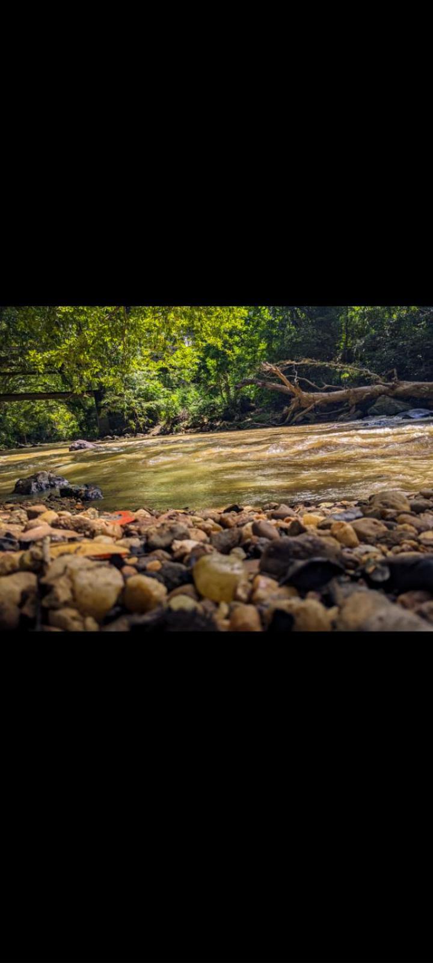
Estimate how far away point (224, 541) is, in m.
0.747
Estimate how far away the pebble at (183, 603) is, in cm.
52.7
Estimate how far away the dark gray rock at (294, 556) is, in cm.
60.1
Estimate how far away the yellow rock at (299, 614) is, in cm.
49.8
